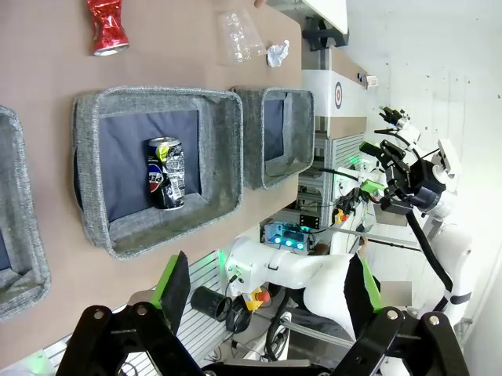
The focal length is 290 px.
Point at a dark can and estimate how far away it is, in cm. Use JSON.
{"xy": [166, 162], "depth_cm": 42.9}
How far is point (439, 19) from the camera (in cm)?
213.0
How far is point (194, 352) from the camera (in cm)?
86.3
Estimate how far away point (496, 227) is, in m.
2.332
